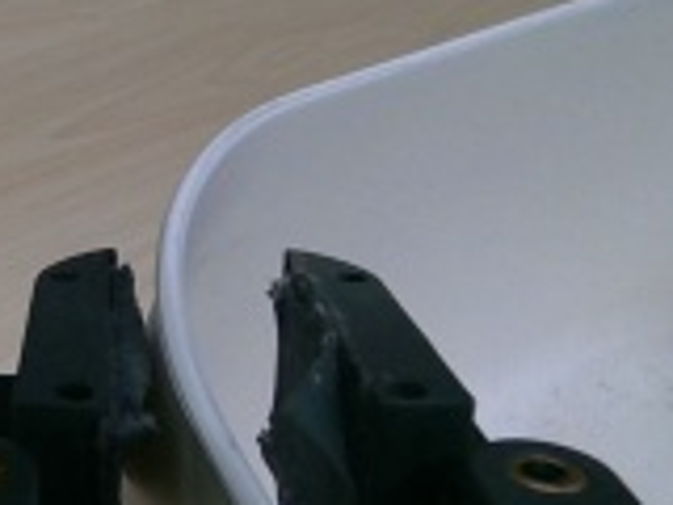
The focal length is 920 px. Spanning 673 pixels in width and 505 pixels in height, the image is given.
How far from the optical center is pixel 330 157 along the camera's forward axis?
0.491 feet

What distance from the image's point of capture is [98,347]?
84 mm

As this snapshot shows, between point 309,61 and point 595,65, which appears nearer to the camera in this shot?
point 595,65

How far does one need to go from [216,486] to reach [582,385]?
0.20 m

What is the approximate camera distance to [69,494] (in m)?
0.07

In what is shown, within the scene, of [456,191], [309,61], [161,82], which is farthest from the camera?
[309,61]

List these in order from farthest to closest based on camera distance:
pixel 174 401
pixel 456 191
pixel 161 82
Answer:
pixel 161 82, pixel 456 191, pixel 174 401

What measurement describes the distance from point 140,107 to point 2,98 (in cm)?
5.1

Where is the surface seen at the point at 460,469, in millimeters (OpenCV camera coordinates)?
(10, 18, 77)

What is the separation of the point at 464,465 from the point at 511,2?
0.43 metres

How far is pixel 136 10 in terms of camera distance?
1.216ft

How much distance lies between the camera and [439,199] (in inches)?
7.26

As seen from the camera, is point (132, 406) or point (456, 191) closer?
point (132, 406)

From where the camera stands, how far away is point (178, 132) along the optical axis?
328 millimetres

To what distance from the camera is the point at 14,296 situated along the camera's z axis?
25.2 cm

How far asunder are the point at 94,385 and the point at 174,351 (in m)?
0.01

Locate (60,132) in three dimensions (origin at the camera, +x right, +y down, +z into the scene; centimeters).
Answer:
(-9.5, -4.2, 30.6)

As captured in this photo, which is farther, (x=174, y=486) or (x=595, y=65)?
(x=595, y=65)

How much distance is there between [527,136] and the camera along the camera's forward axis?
191mm

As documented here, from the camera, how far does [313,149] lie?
0.472 feet

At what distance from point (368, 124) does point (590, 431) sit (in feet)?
0.47

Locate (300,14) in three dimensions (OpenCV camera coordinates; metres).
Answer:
(-0.017, -0.104, 0.409)

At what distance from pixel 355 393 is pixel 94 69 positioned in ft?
0.92
